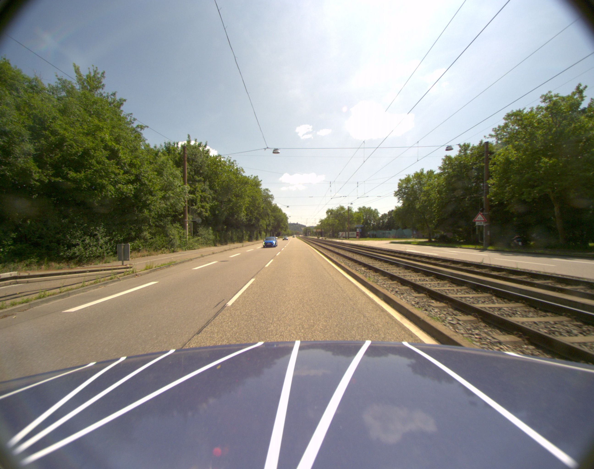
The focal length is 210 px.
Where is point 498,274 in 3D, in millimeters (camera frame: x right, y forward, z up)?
(7535, 7836, -1407)

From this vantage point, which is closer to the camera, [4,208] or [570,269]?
[4,208]

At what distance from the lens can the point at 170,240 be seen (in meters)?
19.1

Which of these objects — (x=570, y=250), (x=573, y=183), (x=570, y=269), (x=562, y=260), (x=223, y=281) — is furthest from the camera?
(x=570, y=250)

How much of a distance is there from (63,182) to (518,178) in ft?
105

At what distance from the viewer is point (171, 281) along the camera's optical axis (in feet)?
27.5

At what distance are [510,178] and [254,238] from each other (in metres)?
52.9

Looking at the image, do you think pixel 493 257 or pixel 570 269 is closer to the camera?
pixel 570 269

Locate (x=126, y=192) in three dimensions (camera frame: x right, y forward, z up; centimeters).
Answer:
(-1068, 1295, 278)

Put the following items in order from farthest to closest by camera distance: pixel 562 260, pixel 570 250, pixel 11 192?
1. pixel 570 250
2. pixel 562 260
3. pixel 11 192

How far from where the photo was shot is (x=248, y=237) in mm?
52049

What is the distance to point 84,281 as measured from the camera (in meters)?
8.00

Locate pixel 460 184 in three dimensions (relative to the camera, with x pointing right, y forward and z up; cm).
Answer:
(2568, 3302, 821)

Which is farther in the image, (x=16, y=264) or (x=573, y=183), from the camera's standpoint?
(x=573, y=183)

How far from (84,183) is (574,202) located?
143 feet

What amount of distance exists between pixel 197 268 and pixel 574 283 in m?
15.0

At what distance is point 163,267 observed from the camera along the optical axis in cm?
1159

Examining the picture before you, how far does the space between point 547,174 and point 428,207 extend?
17.8 m

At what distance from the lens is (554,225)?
22.1 meters

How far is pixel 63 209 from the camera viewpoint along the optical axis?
35.6ft

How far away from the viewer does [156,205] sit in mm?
16212

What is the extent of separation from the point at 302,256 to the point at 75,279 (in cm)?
1157

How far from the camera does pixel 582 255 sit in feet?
48.2
